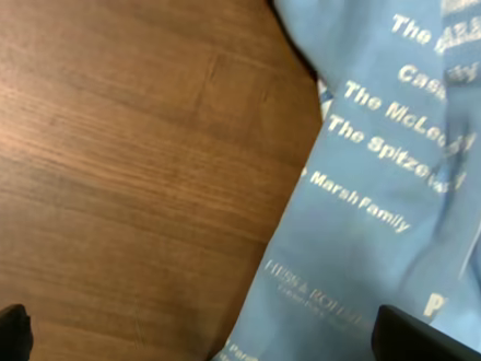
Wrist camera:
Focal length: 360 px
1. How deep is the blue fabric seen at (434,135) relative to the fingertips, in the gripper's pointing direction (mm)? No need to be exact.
roughly 112 millimetres
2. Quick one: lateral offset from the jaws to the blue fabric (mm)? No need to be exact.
122 millimetres right
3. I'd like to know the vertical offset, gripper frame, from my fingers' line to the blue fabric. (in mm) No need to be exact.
20 millimetres up
